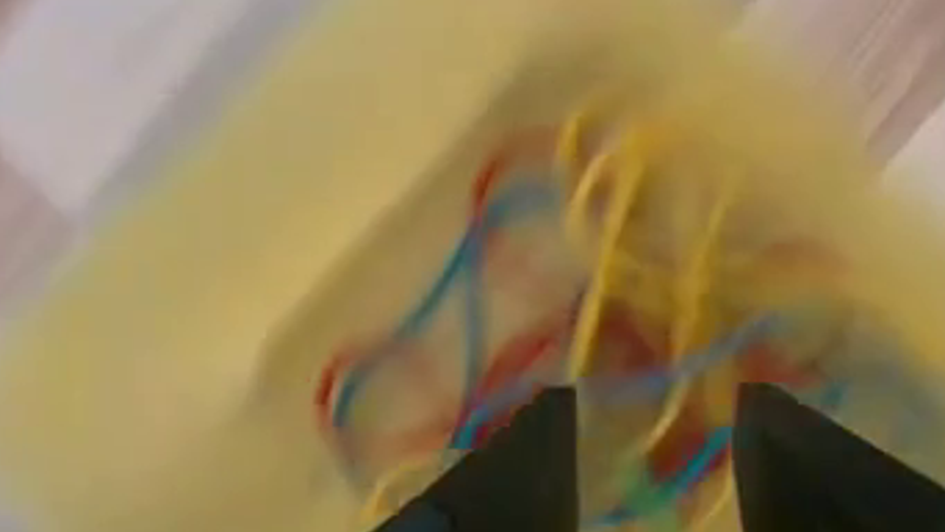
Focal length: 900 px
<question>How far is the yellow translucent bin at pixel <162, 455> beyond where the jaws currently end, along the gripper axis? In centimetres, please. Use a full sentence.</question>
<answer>Ignoring sideways offset, the yellow translucent bin at pixel <162, 455> is ahead of the fingertips along the gripper's pointing direction by 8.0 cm.</answer>
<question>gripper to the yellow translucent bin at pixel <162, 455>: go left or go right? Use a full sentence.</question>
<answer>To center on the yellow translucent bin at pixel <162, 455>, the arm must translate left.</answer>
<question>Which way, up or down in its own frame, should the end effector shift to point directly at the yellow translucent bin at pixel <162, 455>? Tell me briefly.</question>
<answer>It's down.</answer>
